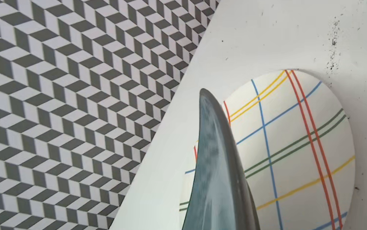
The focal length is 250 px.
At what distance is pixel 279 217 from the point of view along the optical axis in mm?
223

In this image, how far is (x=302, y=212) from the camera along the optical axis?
8.09 inches

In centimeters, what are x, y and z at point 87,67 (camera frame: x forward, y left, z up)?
(53.9, 18.1, 8.8)

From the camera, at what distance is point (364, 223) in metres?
0.163

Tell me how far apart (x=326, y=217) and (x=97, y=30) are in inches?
20.05

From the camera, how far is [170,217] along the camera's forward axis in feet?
1.269

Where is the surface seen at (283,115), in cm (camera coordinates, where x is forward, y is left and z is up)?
(27.2, -11.9, -0.1)

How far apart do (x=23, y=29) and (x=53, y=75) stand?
8.0 cm

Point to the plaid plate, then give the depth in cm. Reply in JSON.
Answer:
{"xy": [289, 162], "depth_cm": 23.8}

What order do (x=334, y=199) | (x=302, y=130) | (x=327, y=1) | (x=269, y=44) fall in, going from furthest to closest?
1. (x=269, y=44)
2. (x=327, y=1)
3. (x=302, y=130)
4. (x=334, y=199)

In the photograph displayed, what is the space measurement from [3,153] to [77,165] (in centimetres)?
11.4

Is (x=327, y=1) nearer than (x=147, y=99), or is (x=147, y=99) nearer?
(x=327, y=1)

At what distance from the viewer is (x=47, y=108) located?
1.706 ft

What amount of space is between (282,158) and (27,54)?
1.536ft

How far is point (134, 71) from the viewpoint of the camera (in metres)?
0.576

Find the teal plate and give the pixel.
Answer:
(213, 193)

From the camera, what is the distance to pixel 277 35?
0.353 m

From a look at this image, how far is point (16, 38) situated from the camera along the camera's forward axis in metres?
0.488

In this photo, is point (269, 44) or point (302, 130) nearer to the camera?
point (302, 130)
